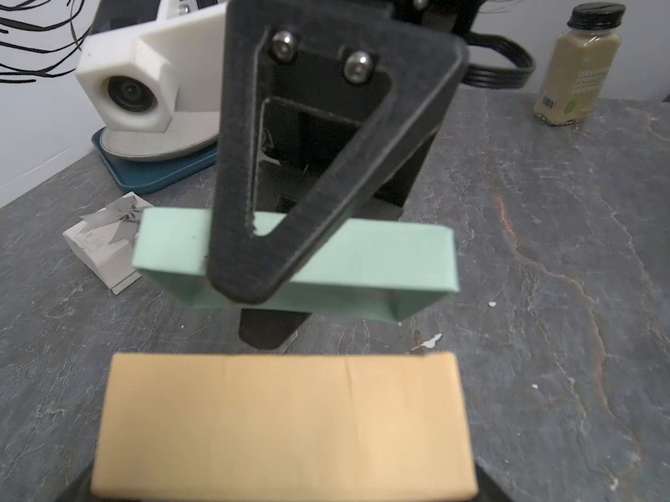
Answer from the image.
Seen from the camera, which is farther off, the spot at pixel (625, 351) or the mint-green lid seen at (378, 255)?
spot at pixel (625, 351)
Any idea how far the mint-green lid seen at (378, 255) is from the spot at pixel (341, 183)? In centimetres, please. Just the number.
1.9
What's the straight distance from the spot at pixel (141, 91) over to the spot at pixel (625, 351)? In centimetres, please. Just the number.
30.4
Estimate the camera's range to the spot at pixel (543, 255). In centimetres, please. Just the number.
30.7
